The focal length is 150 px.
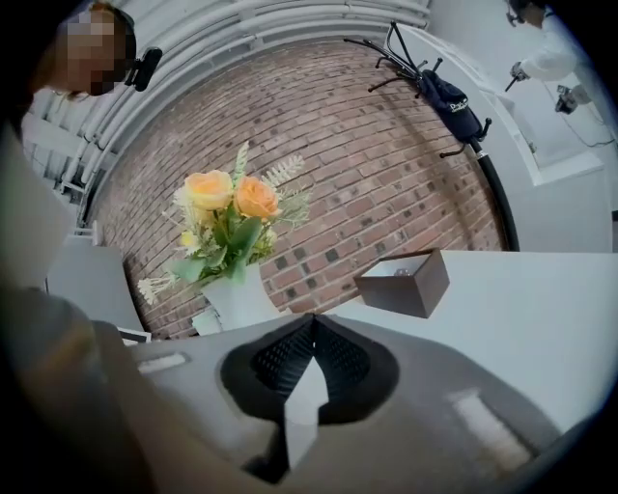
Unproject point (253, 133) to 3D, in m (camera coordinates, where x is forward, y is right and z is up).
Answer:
(0.568, -0.271, 0.528)

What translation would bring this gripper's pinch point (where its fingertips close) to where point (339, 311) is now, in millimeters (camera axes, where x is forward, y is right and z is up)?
(362, 106, -175)

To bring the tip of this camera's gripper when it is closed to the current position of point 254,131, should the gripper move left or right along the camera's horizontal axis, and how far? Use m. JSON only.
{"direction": "left", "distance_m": 0.260}

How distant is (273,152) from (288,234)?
14.51 inches

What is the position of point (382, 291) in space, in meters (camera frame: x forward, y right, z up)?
(0.329, 0.178, -0.116)

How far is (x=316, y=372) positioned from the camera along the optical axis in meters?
0.24

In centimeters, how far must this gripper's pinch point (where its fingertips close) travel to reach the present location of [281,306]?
49.5

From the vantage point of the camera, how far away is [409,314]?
268mm

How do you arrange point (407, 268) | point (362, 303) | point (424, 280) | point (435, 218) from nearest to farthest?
point (424, 280), point (407, 268), point (362, 303), point (435, 218)

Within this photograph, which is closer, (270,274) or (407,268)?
(407,268)

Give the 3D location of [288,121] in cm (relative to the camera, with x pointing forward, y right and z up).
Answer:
(56.2, -10.5, 58.4)

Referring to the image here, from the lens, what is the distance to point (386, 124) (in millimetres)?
544

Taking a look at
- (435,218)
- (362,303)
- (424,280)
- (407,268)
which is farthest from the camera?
(435,218)

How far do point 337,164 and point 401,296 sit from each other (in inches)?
20.78

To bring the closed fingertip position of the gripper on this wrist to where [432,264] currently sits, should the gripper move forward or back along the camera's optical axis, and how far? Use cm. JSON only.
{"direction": "forward", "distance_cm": 14.9}

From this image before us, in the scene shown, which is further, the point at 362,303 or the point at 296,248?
the point at 296,248

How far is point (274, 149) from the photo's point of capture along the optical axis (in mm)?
562

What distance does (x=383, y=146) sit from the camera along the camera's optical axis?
1.782ft

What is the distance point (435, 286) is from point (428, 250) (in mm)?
94

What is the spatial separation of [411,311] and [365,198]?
433 millimetres

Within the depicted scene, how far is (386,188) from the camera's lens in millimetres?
541

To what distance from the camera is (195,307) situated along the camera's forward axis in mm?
563

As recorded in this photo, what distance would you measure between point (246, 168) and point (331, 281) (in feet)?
1.95

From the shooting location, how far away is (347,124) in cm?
55.1

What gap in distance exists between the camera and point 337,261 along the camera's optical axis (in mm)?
545

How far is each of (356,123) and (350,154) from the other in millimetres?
190
